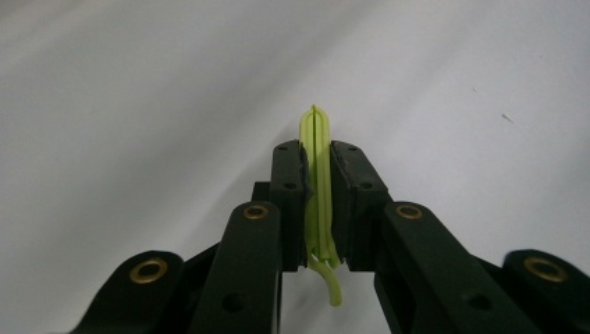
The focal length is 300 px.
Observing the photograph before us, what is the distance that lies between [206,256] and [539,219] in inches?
5.34

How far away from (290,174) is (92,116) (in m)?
0.10

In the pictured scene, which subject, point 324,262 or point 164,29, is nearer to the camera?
point 324,262

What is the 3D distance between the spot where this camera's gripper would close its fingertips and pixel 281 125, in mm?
32

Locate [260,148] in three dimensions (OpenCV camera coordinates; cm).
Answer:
(-1.4, -0.8, 12.8)

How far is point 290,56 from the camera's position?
0.14m

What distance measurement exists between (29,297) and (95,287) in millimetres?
22

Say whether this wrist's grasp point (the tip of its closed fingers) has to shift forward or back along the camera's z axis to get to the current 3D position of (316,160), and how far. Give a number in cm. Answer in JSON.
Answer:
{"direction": "back", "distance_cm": 1.7}

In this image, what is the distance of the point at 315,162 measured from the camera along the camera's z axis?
96 mm

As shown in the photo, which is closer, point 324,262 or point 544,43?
point 324,262

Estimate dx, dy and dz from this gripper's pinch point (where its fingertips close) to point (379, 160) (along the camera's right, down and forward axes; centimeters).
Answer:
(2.6, -0.5, 1.8)

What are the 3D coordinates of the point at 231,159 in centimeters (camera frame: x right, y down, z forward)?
(-2.6, -0.3, 12.6)

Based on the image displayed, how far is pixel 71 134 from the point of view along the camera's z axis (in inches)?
4.92

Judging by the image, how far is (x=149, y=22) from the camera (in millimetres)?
144

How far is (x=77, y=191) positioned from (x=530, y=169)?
0.19 meters

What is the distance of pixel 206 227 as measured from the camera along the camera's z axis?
11.7 centimetres

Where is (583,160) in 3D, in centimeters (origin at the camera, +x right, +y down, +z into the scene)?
(13.0, -0.3, 13.6)

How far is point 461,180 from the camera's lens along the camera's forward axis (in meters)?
0.13

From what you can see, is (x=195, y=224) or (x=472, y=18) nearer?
(x=195, y=224)

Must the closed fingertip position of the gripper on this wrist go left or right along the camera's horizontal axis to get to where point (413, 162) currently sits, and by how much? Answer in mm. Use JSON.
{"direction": "right", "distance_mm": 41}

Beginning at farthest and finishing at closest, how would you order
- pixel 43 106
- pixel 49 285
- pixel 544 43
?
pixel 544 43
pixel 43 106
pixel 49 285

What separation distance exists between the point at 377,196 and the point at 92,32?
15.0 centimetres

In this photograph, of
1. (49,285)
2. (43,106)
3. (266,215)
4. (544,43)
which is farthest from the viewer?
(544,43)

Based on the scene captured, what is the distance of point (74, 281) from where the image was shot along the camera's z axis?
0.11 metres

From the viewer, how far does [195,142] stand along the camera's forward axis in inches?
5.01

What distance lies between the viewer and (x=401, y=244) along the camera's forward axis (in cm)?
6.3

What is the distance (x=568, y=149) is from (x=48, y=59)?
23.9 cm
